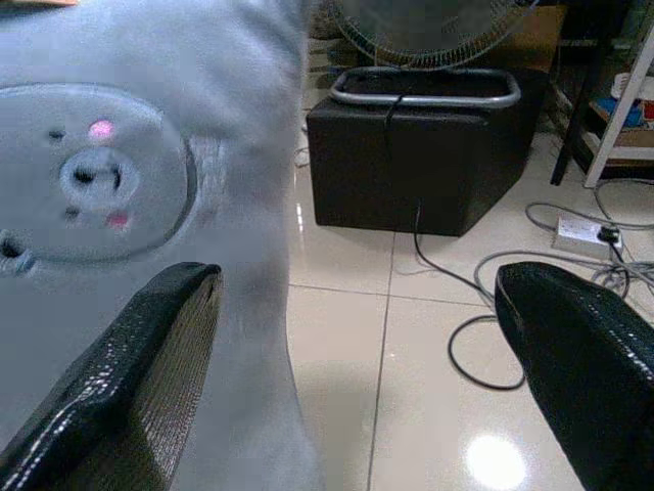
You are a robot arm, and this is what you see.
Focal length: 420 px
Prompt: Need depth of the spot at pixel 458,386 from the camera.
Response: 0.733m

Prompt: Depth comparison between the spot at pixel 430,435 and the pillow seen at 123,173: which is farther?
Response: the spot at pixel 430,435

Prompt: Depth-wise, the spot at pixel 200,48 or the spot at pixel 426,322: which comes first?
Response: the spot at pixel 200,48

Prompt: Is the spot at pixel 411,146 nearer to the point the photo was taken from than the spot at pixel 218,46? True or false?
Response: false

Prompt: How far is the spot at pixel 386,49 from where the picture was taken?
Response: 0.888m

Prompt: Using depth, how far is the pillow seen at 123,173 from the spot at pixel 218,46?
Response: 0.067m

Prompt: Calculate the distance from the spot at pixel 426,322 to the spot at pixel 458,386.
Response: 0.142m

